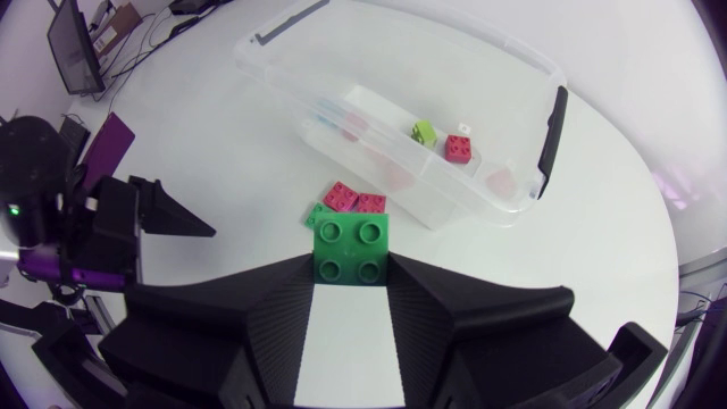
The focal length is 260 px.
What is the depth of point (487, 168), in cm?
32.6
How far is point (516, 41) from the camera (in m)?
0.19
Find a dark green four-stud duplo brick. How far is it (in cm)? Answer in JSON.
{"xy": [351, 243], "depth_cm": 10.1}
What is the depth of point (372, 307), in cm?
27.6
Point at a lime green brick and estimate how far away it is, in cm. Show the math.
Pixel: (424, 132)
Opposite edges: (415, 124), (436, 145)
Apparent size = √((436 - 415)² + (145 - 124)²) = 30 px
Actual size ≈ 3.8 cm
Distance = focal length · actual size / apparent size = 260 · 3.8 / 30 = 32.9 cm
